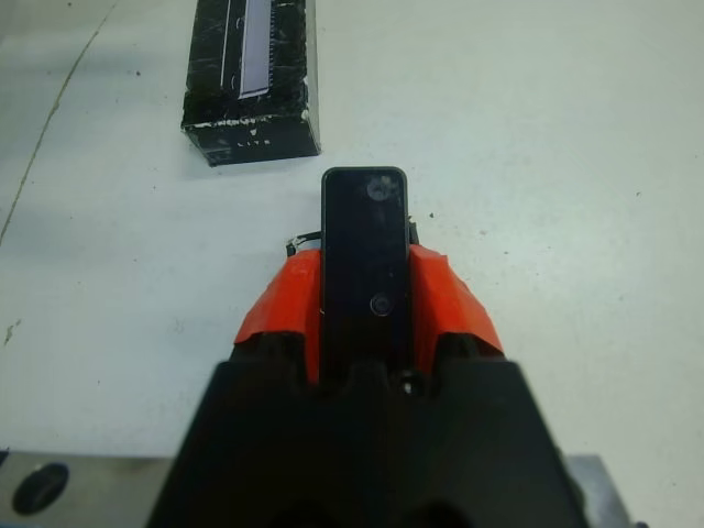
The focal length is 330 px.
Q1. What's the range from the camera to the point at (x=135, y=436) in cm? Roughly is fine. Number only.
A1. 13

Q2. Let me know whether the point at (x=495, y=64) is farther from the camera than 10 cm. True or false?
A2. True

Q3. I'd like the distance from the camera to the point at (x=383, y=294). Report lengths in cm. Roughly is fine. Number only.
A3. 11

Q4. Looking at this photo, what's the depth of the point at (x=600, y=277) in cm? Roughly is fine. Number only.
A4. 13

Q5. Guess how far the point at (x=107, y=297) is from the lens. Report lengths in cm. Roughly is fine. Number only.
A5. 15

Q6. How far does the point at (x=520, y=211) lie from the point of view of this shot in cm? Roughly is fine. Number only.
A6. 14

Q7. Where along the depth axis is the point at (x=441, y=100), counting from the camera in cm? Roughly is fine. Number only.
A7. 16

